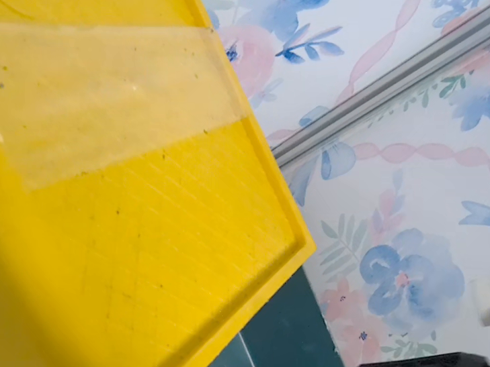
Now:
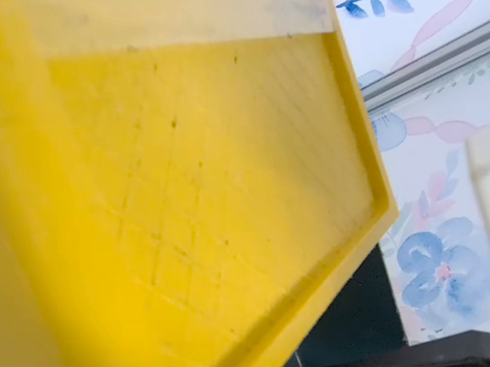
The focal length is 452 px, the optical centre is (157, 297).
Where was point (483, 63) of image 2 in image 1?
[414, 92]
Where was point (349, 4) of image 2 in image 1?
[286, 52]
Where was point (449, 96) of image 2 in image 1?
[389, 122]
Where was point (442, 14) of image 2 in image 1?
[370, 53]
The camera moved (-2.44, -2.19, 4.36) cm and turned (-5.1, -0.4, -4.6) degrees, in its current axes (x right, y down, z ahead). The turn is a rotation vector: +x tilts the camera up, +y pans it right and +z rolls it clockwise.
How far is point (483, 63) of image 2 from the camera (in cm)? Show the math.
In image 1: (414, 92)
Lens distortion: small, but non-square pixels can throw off triangulation
Estimated depth ≈ 62.7 cm
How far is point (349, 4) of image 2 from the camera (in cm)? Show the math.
In image 1: (286, 52)
Lens distortion: small, but non-square pixels can throw off triangulation
Estimated depth ≈ 55.9 cm
